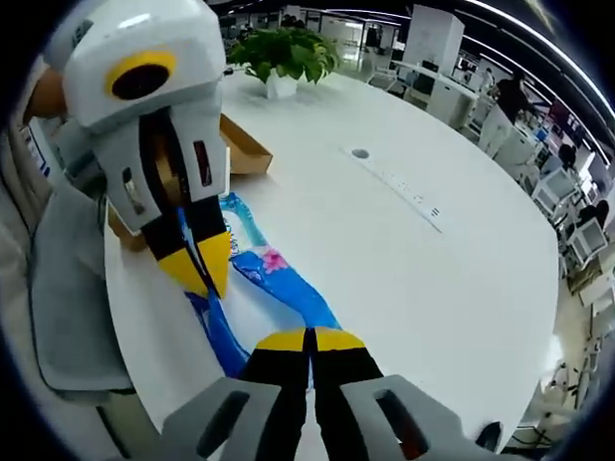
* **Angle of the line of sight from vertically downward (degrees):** 35
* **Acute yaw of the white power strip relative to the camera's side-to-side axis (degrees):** 53
